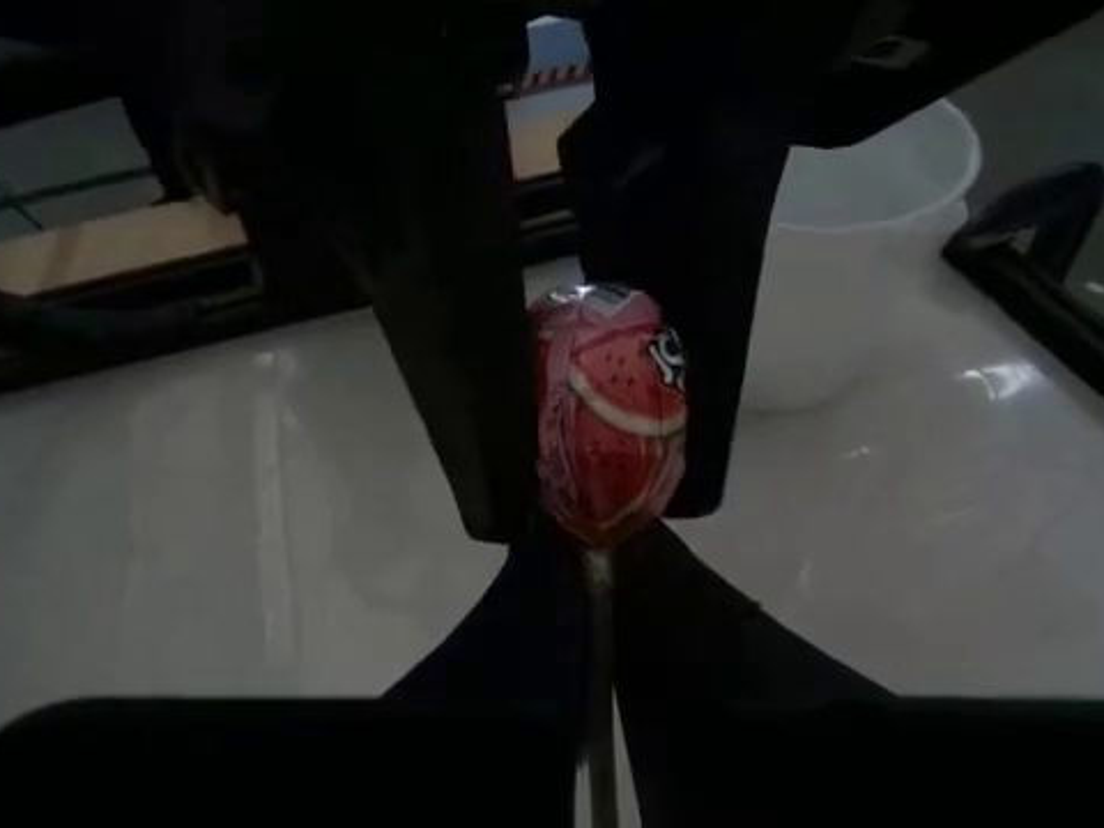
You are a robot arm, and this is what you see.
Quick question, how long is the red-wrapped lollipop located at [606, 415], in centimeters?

3.3 cm

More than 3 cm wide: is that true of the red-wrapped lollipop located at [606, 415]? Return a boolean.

false

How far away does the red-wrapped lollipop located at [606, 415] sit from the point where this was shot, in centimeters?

9.1 cm

